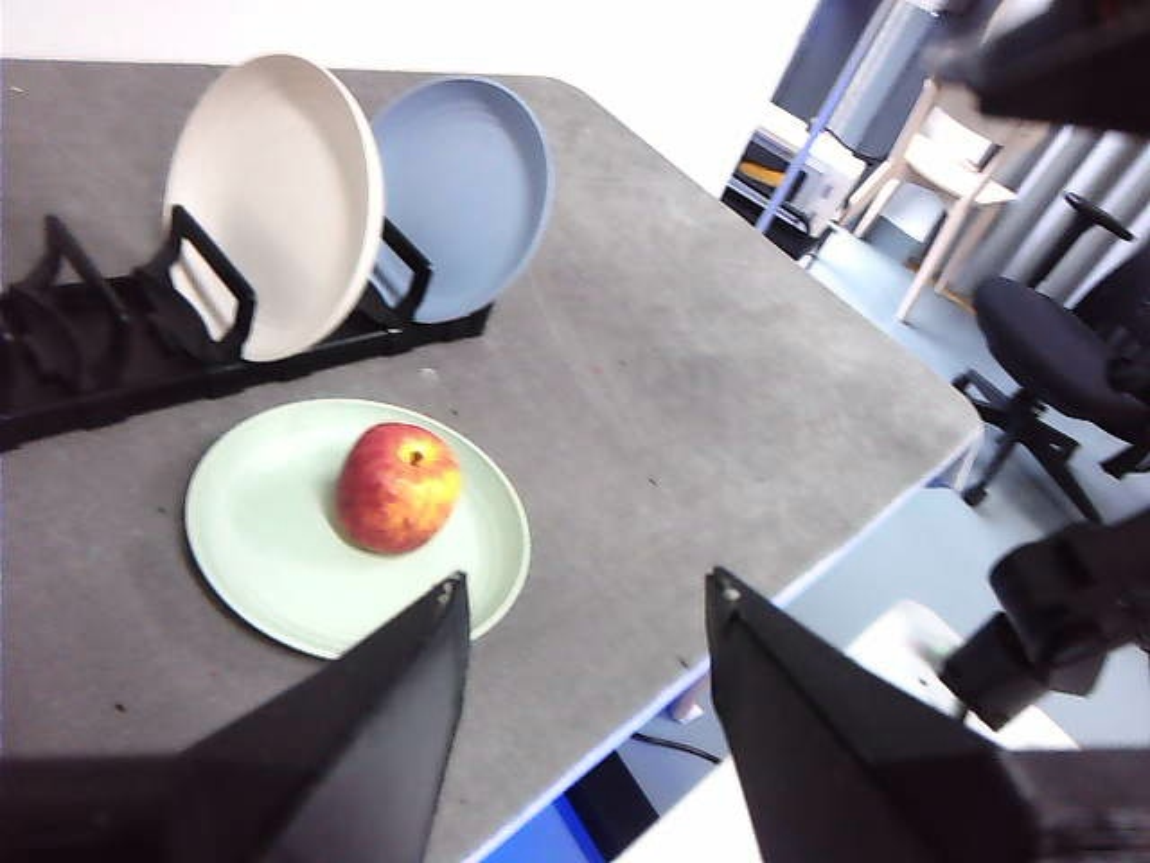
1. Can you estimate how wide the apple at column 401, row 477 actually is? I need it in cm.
It's about 6.7 centimeters across.
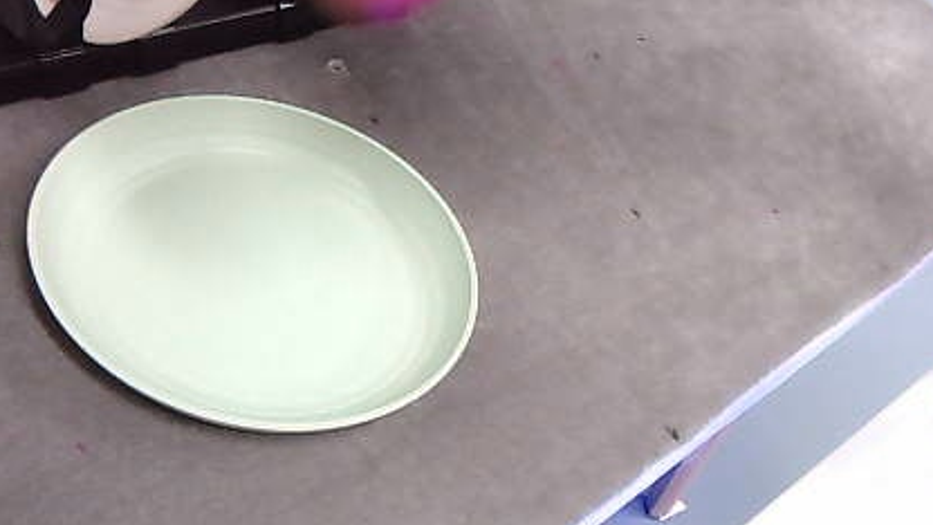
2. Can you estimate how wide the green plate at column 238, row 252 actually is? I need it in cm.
It's about 19.9 centimeters across.
